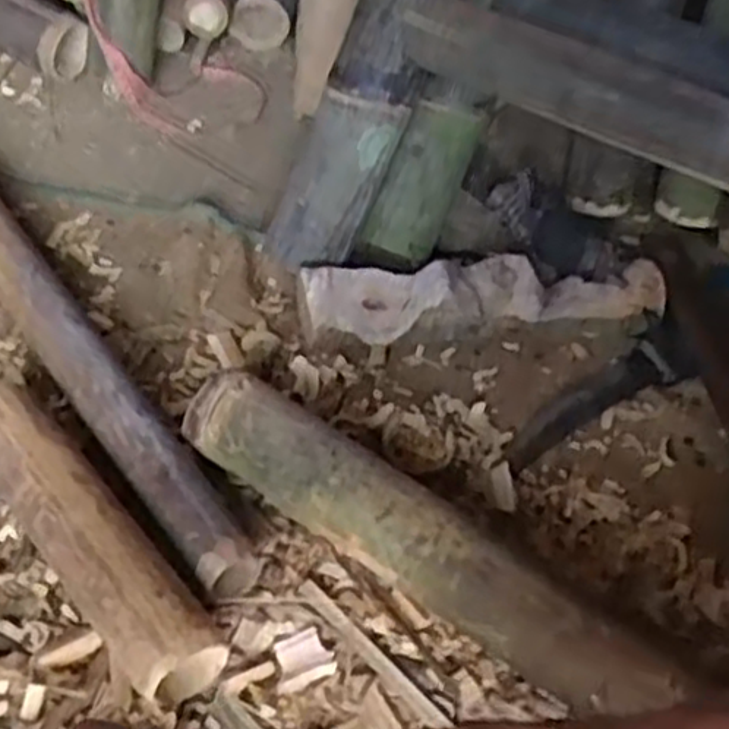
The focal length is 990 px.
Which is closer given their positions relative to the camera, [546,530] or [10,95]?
[546,530]

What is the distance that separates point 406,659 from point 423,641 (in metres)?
0.017

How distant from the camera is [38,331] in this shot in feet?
2.442

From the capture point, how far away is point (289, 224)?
824 millimetres

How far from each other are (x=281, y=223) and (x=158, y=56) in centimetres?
36.7

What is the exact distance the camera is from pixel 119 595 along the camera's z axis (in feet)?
1.880

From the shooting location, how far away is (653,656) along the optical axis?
1.855 ft

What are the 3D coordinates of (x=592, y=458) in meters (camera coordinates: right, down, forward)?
(0.171, 0.071, 0.755)

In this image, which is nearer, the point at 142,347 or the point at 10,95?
the point at 142,347

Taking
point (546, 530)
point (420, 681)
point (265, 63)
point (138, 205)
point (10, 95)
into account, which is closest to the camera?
point (420, 681)

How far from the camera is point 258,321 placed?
816mm

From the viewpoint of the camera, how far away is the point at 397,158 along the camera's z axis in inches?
31.99

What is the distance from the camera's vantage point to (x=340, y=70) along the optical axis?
785 mm

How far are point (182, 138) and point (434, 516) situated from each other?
1.822 feet

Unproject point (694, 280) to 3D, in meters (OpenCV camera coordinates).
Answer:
(0.287, -0.074, 0.871)

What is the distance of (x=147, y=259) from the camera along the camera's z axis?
33.78 inches

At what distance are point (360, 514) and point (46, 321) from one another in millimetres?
291

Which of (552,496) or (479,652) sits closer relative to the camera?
(479,652)

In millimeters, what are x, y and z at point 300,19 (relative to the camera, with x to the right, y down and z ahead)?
(-67, -360, 1028)

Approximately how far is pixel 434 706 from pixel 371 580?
3.48 inches

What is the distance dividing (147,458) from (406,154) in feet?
1.096

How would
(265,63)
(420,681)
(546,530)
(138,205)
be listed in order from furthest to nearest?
(265,63), (138,205), (546,530), (420,681)

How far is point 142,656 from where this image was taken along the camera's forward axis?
1.824 feet
